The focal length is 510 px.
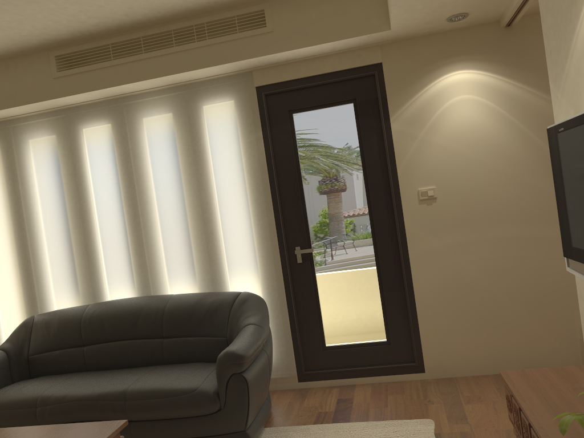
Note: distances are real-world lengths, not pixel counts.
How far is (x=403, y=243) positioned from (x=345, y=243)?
45cm

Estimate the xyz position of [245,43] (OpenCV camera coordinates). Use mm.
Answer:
(-345, -1307, 3756)

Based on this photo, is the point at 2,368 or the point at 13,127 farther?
the point at 13,127

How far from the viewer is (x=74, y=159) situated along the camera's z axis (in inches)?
172

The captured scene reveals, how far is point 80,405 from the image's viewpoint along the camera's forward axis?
3290 millimetres

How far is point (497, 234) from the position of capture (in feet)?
12.4

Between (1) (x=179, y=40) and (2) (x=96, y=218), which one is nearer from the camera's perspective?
(1) (x=179, y=40)

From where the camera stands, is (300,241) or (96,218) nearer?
(300,241)

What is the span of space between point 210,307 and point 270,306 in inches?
20.7

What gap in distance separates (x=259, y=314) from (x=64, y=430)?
4.99 ft

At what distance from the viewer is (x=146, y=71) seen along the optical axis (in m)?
3.91

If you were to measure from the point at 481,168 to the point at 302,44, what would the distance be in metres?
1.61

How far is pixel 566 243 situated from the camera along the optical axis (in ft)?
8.42

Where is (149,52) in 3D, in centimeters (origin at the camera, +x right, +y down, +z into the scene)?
(-116, -136, 413)

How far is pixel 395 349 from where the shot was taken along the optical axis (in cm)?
397

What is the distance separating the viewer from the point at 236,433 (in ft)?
10.3

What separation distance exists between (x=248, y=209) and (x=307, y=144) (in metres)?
0.71

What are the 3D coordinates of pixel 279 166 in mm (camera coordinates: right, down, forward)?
(-104, -426, 4082)

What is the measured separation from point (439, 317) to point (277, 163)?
1748mm

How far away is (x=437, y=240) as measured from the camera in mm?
3857

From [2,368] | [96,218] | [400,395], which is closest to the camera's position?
[400,395]

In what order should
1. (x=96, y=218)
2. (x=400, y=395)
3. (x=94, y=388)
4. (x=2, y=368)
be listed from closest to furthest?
(x=94, y=388) → (x=400, y=395) → (x=2, y=368) → (x=96, y=218)

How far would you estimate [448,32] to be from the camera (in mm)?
3769
